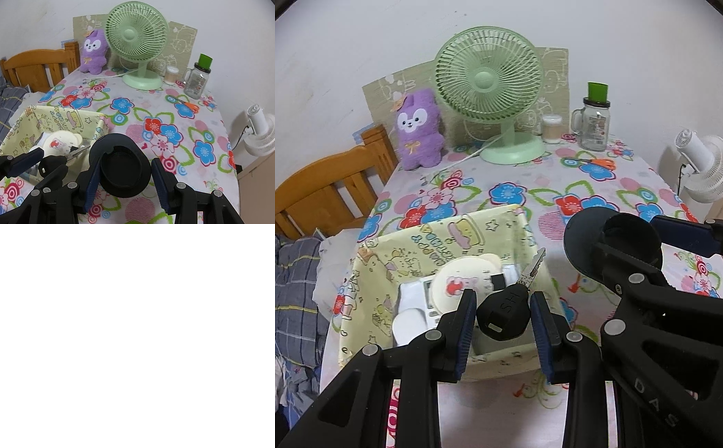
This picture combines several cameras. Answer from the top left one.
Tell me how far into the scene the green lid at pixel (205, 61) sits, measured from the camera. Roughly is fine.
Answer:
Close to 16 in.
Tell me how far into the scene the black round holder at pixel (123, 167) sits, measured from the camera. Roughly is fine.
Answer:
Close to 4 in.
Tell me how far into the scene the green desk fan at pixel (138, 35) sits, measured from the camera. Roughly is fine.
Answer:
Close to 13 in.
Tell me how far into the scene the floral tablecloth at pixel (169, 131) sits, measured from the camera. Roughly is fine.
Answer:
Close to 14 in.
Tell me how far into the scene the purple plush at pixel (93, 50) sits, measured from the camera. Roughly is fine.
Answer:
Close to 19 in.
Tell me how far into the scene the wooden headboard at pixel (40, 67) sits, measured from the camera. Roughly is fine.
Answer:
Close to 25 in.
